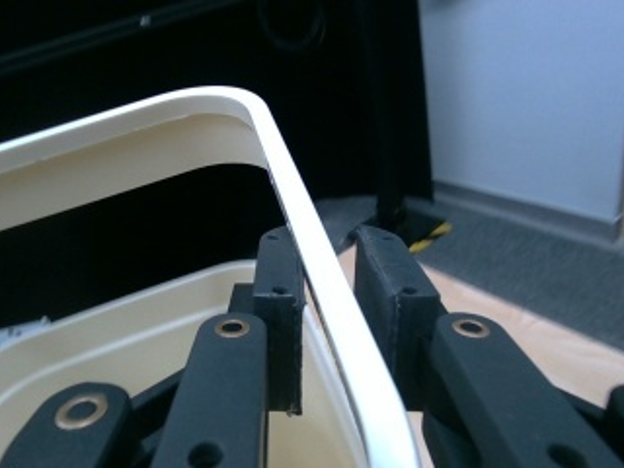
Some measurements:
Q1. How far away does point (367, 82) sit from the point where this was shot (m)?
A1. 1.49 m

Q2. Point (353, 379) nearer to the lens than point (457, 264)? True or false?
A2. true

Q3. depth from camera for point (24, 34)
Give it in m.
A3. 1.00 m

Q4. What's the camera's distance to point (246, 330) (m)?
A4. 0.07 m

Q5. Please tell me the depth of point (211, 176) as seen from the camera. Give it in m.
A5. 1.45 m

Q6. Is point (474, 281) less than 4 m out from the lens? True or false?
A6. true

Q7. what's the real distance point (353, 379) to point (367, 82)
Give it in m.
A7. 1.54 m

